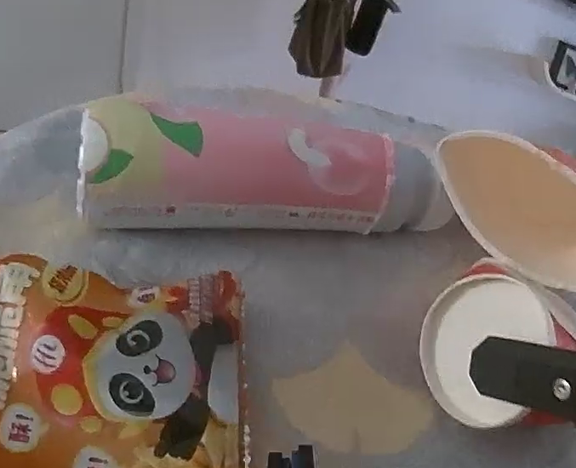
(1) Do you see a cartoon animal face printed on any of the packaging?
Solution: Yes, a panda face.
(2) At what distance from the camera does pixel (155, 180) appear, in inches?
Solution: About 7.6 inches.
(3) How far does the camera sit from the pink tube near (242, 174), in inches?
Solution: About 8.0 inches.
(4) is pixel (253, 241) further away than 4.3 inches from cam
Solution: Yep.
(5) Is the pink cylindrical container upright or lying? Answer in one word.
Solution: Lying
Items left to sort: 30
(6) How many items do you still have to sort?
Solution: I have 30 items left to sort.
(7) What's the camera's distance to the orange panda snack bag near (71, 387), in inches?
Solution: About 5.5 inches.
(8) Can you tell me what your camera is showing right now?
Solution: I see a pink cylindrical container with a grey end, an orange snack bag with a cartoon panda, a round white-topped item and a peach-coloured bowl-like object, with dark gripper parts at the edges.
